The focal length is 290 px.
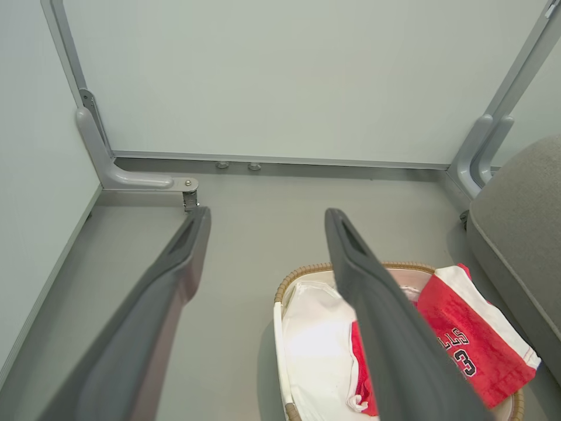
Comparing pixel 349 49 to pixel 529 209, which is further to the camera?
pixel 349 49

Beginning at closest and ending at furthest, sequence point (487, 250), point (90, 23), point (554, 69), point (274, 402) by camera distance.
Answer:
point (274, 402), point (90, 23), point (487, 250), point (554, 69)

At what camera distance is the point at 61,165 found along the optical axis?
44.9 cm

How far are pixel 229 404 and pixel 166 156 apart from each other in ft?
1.833

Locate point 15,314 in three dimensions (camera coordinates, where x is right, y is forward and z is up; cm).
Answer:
(-36.0, 35.6, -14.3)

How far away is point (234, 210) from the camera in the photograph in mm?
703

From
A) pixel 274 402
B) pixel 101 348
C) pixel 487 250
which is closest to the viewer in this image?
pixel 101 348

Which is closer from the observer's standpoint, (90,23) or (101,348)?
(101,348)

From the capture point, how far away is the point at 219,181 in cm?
77.3

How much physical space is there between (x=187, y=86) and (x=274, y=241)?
0.390 m

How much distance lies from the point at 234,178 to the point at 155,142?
0.742 feet

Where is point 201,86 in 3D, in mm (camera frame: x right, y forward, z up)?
(-168, 597, 269)

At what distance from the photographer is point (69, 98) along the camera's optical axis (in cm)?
45.8

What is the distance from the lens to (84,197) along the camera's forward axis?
53.0cm

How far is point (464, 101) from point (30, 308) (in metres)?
0.961

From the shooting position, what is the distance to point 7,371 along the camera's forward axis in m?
0.343

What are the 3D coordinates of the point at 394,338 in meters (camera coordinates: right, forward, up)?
(0.025, 0.065, -0.028)

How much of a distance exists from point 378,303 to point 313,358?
41.1 centimetres

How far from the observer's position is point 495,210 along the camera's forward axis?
56.7 cm

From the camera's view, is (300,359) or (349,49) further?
(349,49)

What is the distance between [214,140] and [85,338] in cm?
48.5

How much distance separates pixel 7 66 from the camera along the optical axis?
1.036ft

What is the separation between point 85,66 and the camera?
21.13 inches
